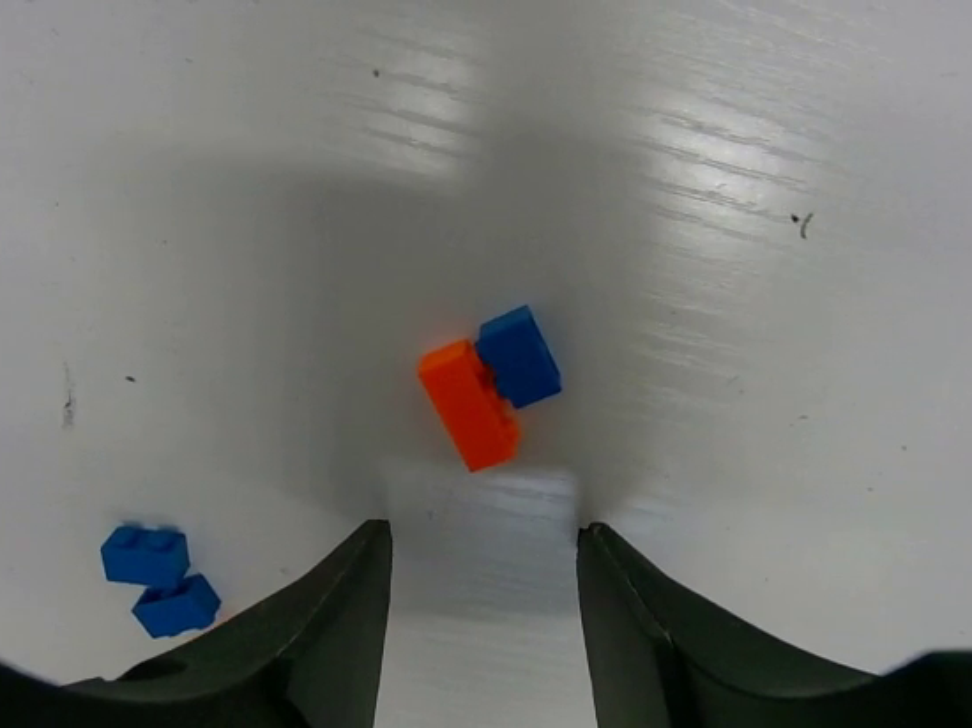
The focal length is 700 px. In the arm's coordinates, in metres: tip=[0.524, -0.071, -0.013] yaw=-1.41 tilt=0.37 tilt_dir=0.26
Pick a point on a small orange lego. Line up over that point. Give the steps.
Small orange lego: at (476, 416)
Spot straight below the gripper: (483, 524)
Error right in the picture ≈ -0.001 m
Error up in the picture ≈ 0.031 m
Picture right, in the arm's axes = (cos(yaw), sin(yaw)) = (cos(-1.41), sin(-1.41)) = (0.160, -0.987)
Picture up, in the arm's axes = (-sin(yaw), cos(yaw)) = (0.987, 0.160)
Move = error right · picture right + error up · picture up = -0.001 · (0.160, -0.987) + 0.031 · (0.987, 0.160) = (0.030, 0.006) m
Goal = tip + move = (0.524, -0.071) + (0.030, 0.006) = (0.554, -0.065) m
Distance to move = √(0.030² + 0.006²) = 0.031 m
Lined up before moving (within 0.02 m)? 0.031 ≥ 0.02, so no
